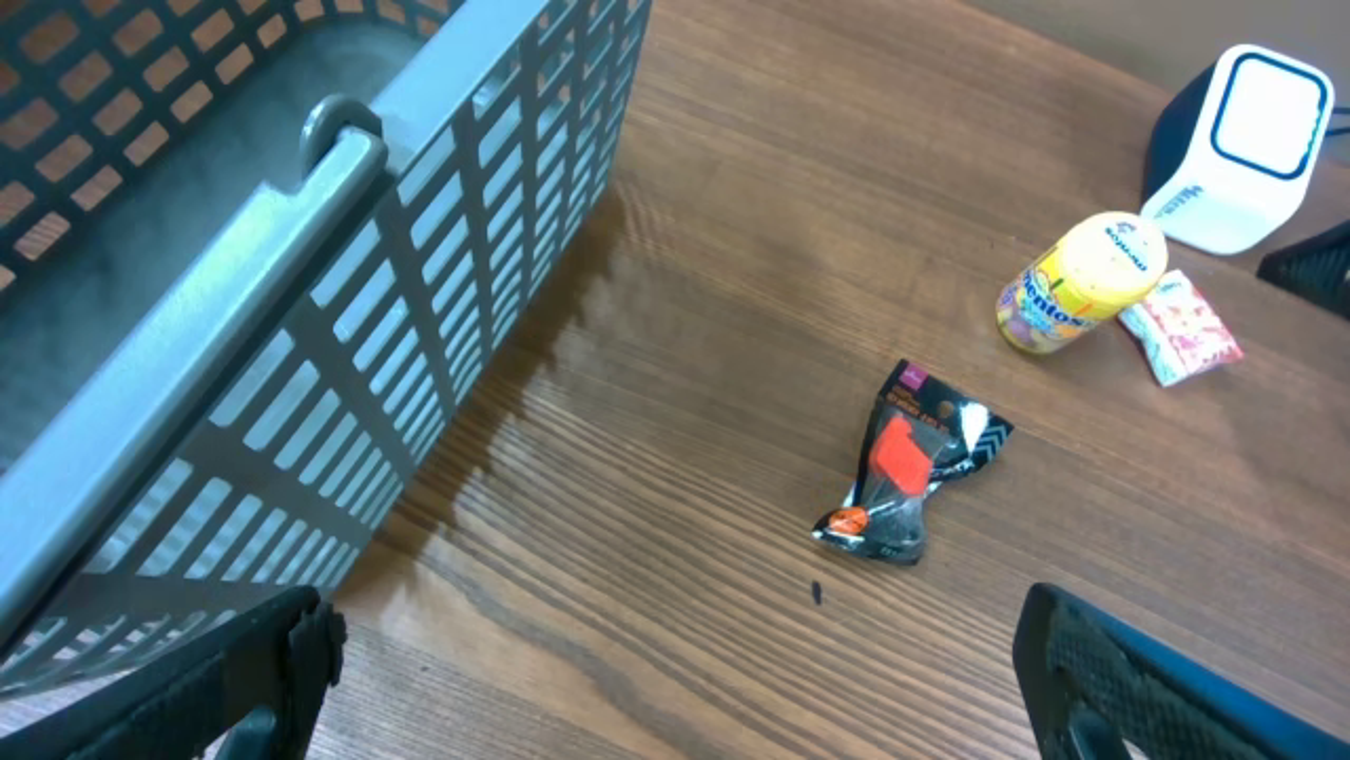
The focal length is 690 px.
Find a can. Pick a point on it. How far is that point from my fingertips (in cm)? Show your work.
Where the fingertips would meet: pixel (669, 623), depth: about 9.5 cm
Can: pixel (1093, 275), depth: about 39.9 cm
Forward = object depth - fingertip depth = 39.9 - 9.5 = 30.4 cm
Right of the fingertips: about 24.7 cm
Down from the fingertips: about -9.6 cm
Straight-line distance = sqrt(forward^2 + right^2 + down^2) = sqrt(30.4^2 + 24.7^2 + (-9.6)^2) = 40.3 cm
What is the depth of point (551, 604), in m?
0.37
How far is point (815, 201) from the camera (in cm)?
50.4
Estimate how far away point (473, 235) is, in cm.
24.4
